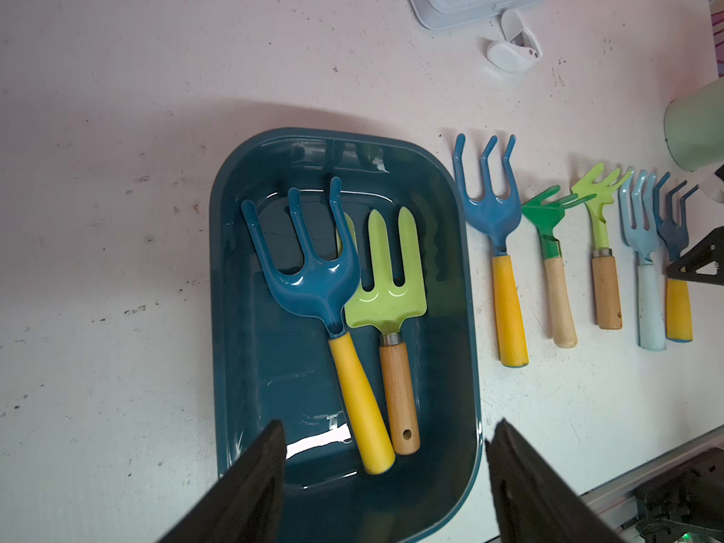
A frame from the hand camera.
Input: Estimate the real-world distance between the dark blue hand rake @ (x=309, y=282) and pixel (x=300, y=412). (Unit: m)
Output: 0.093 metres
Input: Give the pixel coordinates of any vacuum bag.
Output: vacuum bag not visible
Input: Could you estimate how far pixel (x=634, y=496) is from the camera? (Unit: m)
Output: 0.345 metres
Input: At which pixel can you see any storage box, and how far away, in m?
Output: (x=275, y=376), 0.232 metres
